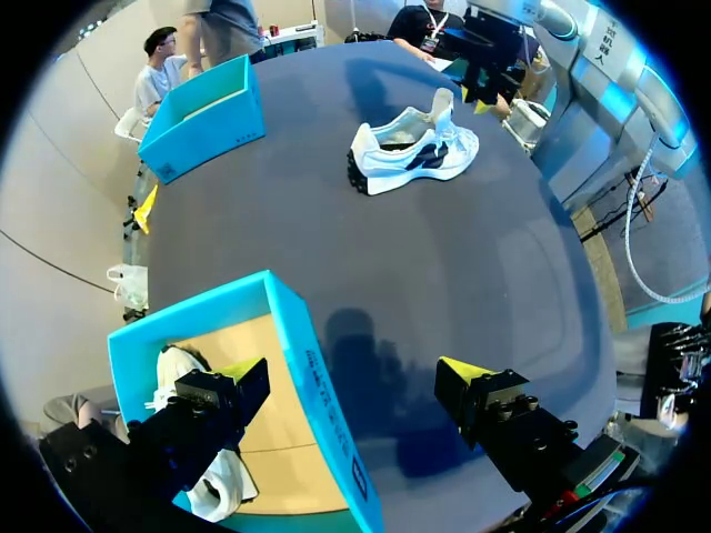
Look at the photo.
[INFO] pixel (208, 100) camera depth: 53 cm
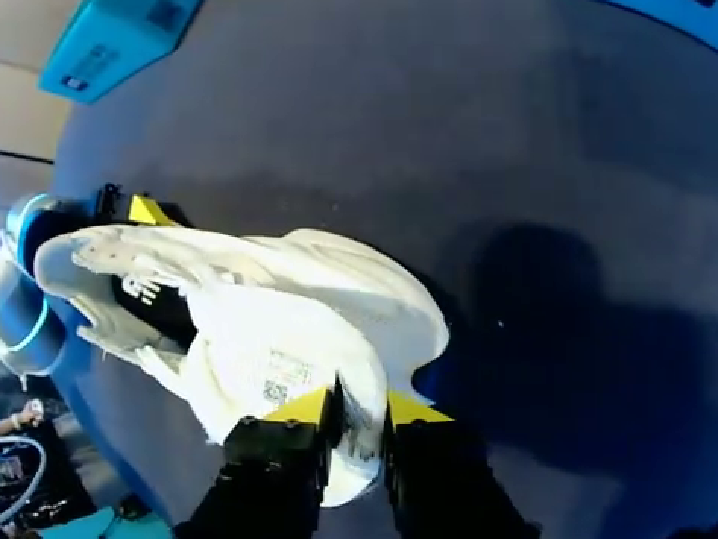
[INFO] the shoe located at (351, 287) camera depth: 12 cm
